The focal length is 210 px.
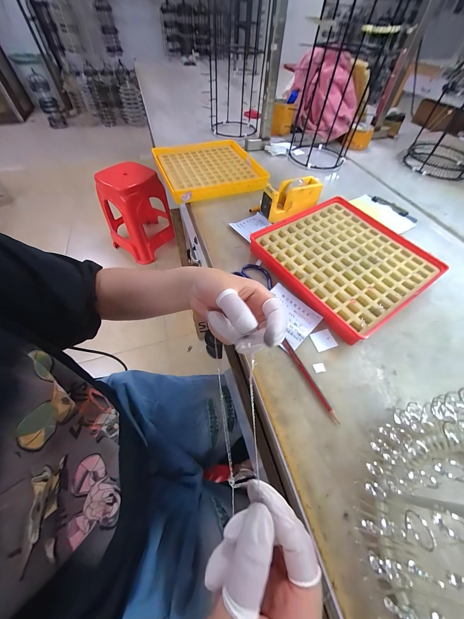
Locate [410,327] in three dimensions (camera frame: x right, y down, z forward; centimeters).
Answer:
(29.7, 3.1, 35.7)

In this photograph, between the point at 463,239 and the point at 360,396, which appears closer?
the point at 360,396

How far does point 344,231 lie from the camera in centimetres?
45.1

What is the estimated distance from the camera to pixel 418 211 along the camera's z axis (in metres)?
0.545

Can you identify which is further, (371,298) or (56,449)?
(371,298)

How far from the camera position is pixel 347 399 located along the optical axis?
0.287 m

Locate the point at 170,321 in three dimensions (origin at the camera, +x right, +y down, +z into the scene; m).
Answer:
(-0.315, 0.063, 1.098)

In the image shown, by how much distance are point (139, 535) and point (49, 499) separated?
0.185 metres

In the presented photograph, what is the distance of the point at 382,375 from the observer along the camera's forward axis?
308 mm

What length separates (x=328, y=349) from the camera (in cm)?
32.8

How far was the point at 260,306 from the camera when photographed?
0.699ft

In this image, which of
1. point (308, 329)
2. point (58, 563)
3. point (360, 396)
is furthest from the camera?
point (308, 329)

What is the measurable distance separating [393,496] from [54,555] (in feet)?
1.074

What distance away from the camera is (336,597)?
0.190 m

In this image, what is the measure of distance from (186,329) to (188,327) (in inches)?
0.67

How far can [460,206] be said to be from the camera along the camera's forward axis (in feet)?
1.834

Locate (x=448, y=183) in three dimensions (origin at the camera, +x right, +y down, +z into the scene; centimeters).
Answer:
(64.0, -37.1, 63.2)

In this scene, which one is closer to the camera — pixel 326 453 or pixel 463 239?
pixel 326 453

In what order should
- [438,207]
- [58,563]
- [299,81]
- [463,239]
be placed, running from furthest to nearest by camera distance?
1. [299,81]
2. [438,207]
3. [463,239]
4. [58,563]

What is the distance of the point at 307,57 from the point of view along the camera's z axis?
0.649 m

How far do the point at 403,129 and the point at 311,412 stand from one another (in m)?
1.222

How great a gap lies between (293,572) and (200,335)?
3.260ft

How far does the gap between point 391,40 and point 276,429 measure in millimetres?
800
